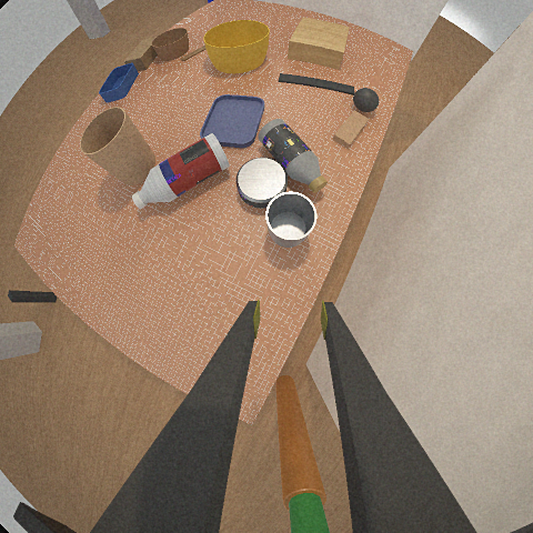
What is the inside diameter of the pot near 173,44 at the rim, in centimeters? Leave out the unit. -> 9.9
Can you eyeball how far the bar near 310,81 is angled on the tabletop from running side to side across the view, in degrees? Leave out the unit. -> 8
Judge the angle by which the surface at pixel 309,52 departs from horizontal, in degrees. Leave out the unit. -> 90
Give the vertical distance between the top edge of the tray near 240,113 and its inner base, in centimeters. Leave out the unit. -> 1.1
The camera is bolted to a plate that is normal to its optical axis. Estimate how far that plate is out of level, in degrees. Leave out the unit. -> 6
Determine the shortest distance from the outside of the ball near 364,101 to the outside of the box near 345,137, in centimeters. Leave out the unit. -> 1.1
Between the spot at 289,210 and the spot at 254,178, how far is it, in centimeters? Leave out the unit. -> 7.8
